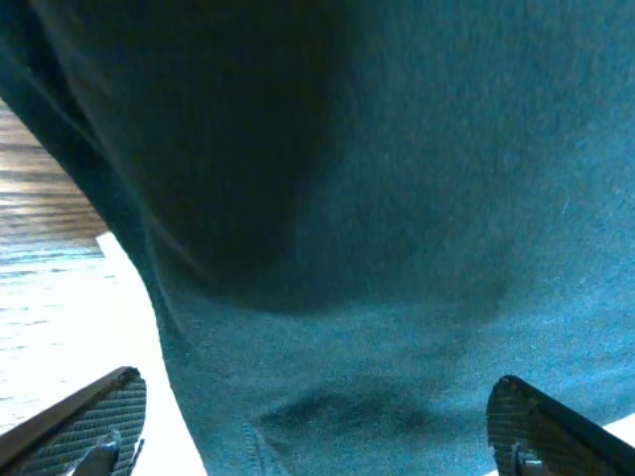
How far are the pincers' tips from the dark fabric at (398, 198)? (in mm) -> ~52 millimetres.
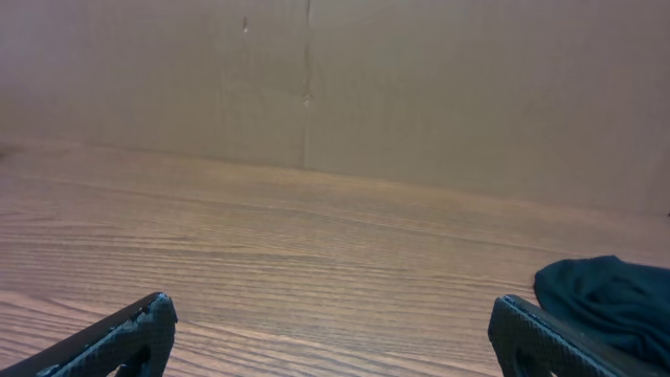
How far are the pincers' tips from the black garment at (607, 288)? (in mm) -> ~409 millimetres.
